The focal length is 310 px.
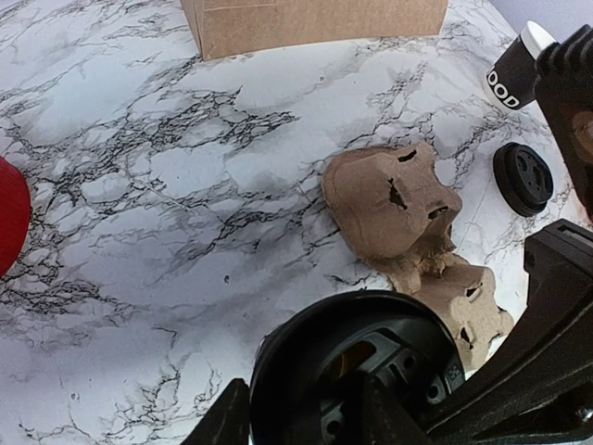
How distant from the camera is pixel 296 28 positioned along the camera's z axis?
0.832ft

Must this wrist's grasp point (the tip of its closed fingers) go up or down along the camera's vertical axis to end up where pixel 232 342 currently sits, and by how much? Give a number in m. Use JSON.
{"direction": "down", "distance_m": 0.023}

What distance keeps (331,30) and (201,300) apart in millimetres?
280

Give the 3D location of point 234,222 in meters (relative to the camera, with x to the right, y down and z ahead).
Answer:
(-0.048, -0.005, 0.218)

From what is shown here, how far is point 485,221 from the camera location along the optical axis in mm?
277

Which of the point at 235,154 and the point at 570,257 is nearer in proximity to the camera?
the point at 570,257

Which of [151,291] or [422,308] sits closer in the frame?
[422,308]

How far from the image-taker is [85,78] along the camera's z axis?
0.711 feet

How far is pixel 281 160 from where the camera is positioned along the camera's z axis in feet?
0.78

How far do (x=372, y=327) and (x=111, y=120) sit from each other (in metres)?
0.25

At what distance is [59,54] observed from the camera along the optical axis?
0.707ft

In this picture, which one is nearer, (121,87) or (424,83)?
(121,87)

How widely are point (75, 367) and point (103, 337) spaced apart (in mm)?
33

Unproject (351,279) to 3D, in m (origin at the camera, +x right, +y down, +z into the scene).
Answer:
(0.036, 0.038, 0.227)

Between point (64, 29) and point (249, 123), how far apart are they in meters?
0.25

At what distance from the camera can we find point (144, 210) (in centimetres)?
20.4

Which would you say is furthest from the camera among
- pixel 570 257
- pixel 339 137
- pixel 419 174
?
pixel 339 137

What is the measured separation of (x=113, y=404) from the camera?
16.3cm

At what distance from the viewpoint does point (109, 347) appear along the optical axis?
0.570ft

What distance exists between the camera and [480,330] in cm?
19.3

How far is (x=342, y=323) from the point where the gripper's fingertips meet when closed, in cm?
2.6

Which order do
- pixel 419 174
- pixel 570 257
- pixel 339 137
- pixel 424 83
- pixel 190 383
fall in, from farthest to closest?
pixel 424 83
pixel 339 137
pixel 419 174
pixel 190 383
pixel 570 257

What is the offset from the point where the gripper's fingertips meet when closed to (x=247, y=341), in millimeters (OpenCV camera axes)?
(-37, 22, 105)

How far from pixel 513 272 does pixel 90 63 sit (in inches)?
18.39

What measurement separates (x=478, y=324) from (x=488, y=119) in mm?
263

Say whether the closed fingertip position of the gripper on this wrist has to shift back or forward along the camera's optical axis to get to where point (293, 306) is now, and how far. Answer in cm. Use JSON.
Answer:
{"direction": "forward", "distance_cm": 11.9}

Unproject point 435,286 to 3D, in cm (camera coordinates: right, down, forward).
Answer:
(9.8, 4.3, 21.4)
